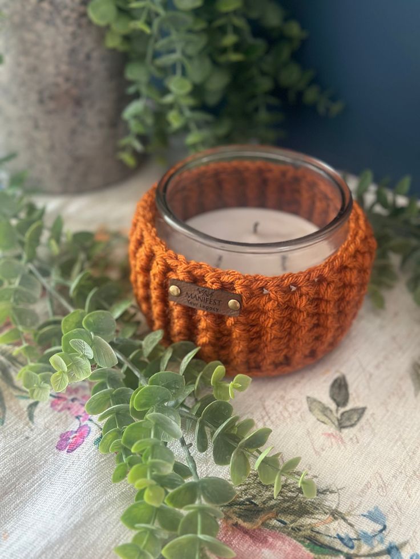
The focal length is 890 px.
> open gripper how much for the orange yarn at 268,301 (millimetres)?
117 mm
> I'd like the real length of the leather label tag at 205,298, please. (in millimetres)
36 mm
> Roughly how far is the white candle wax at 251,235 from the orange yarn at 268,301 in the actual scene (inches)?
3.1 in
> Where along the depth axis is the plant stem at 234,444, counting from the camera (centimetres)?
39.7 cm
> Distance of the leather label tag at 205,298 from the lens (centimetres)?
42.0 cm
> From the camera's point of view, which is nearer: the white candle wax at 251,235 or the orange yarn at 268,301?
The orange yarn
